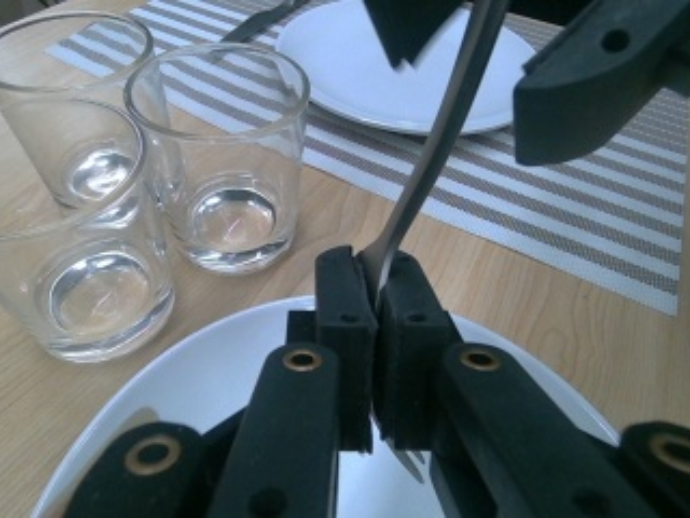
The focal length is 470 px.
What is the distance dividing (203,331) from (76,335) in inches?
1.93

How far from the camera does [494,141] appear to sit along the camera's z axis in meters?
0.318

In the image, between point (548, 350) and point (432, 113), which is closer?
point (548, 350)

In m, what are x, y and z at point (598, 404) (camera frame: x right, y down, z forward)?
(0.106, 0.061, 0.204)

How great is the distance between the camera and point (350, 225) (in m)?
0.256

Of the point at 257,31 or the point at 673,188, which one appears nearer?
the point at 673,188

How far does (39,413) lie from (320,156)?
0.657 feet

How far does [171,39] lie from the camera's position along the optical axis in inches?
14.62

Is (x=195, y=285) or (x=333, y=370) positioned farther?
(x=195, y=285)

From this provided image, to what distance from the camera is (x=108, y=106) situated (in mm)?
165

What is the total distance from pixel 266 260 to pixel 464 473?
0.557 ft

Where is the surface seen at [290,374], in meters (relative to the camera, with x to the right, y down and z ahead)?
(-0.008, 0.017, 0.070)

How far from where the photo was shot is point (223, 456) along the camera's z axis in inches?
2.50

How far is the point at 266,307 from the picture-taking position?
0.614ft

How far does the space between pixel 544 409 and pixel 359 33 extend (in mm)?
387

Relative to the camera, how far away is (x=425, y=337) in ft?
0.266

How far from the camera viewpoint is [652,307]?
9.47 inches

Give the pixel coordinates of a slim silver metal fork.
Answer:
(443, 119)
